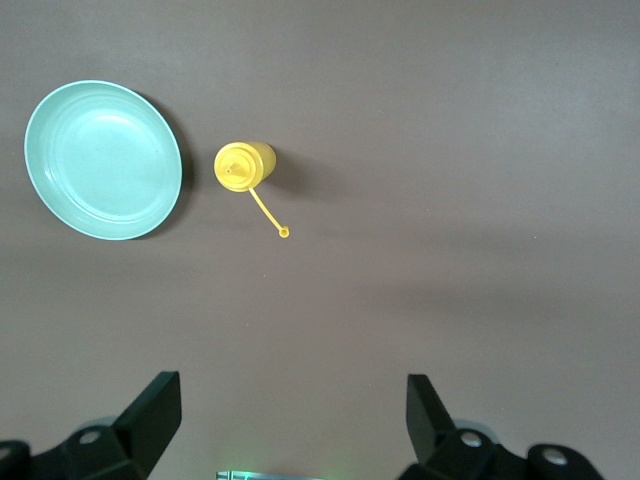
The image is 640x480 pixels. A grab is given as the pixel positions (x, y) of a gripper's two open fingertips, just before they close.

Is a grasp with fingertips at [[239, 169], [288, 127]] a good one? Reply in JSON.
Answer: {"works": false, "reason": "finger_hits_object"}

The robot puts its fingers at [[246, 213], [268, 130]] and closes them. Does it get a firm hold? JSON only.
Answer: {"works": true}

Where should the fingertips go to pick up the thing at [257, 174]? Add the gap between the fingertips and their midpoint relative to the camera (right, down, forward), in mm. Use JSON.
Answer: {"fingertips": [[221, 189], [271, 150]], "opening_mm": 65, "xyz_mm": [-77, -72, 390]}

